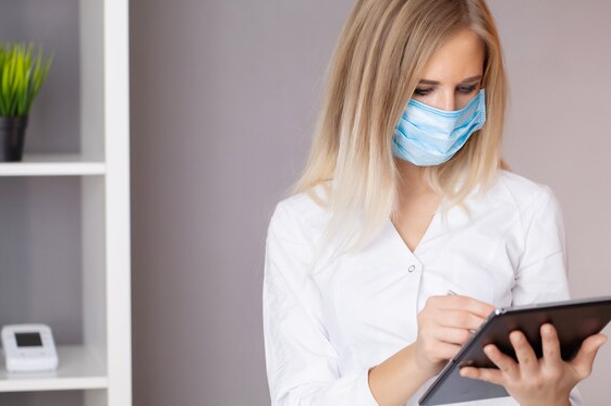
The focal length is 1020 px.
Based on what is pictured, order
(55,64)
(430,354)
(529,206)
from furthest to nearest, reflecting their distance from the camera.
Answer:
(55,64) > (529,206) > (430,354)

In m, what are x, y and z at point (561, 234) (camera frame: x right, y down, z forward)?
(0.45, 0.06, 1.78)

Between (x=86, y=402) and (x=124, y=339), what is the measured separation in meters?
0.47

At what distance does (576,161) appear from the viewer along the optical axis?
302 centimetres

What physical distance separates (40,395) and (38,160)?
71 cm

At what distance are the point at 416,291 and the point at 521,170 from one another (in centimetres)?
135

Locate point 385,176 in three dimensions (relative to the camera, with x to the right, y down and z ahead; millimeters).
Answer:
(137, -45, 1757)

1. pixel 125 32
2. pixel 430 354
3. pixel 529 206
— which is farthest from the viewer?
pixel 125 32

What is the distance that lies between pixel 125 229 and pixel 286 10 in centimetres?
85

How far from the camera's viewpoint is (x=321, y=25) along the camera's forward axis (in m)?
2.82

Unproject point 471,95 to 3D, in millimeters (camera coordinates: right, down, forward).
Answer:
(279, -182, 1717)

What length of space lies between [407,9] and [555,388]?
0.65 meters

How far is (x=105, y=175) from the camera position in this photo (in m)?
2.32

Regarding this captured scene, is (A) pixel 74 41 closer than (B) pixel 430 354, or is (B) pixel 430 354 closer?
(B) pixel 430 354

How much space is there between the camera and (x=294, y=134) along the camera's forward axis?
2.83m

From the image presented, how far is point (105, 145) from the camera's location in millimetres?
2313

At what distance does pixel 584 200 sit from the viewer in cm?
303

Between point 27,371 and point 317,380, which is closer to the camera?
point 317,380

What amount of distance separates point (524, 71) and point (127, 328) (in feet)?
4.57

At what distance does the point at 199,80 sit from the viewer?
276 centimetres

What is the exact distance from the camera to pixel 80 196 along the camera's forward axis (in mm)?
2718

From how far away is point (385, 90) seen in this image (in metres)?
1.69
